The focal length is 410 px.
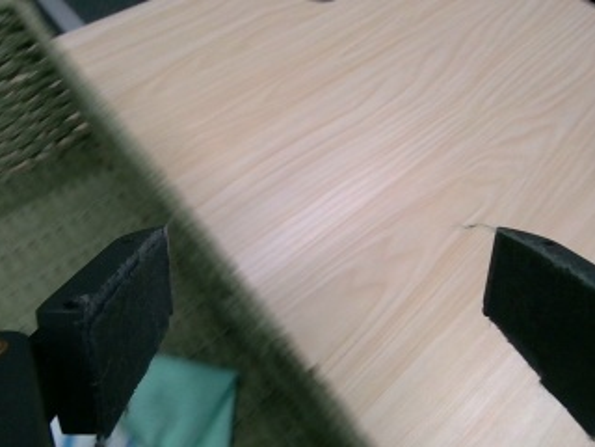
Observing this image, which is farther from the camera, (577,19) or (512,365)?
(577,19)

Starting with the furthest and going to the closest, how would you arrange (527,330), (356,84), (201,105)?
1. (356,84)
2. (201,105)
3. (527,330)

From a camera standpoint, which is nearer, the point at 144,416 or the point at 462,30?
the point at 144,416

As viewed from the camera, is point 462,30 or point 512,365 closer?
point 512,365

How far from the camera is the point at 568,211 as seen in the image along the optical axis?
32.8 centimetres

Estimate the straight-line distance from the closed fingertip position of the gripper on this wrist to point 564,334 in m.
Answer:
0.058

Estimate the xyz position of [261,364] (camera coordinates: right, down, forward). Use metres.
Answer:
(-0.022, 0.084, 0.242)

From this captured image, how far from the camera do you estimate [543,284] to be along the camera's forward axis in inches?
3.14

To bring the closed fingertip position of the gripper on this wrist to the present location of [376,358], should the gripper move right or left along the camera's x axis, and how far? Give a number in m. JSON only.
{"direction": "right", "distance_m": 0.042}

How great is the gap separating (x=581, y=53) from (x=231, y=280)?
0.477m

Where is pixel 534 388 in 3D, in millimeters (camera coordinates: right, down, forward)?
(152, 106, 258)

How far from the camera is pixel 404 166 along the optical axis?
13.20 inches

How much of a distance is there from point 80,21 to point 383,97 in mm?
307

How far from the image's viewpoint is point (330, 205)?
310mm

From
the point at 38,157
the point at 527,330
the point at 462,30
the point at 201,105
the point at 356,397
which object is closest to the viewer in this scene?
the point at 527,330

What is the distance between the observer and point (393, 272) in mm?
288

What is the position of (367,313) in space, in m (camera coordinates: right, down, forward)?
(0.047, 0.061, 0.272)

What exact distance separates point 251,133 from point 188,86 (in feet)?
0.255

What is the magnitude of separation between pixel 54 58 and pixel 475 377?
0.303 m

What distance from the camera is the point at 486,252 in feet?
0.994

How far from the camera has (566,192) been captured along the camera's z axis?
0.338 meters

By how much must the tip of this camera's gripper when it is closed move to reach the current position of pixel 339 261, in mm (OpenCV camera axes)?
(21, 20, 175)

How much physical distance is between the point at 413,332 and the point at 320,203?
4.47 inches

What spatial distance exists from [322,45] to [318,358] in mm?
299

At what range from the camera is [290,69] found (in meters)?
0.379

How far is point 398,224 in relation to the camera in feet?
1.009

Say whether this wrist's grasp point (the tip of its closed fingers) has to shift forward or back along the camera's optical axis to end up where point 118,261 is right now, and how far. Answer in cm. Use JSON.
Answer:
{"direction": "back", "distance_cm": 3.7}
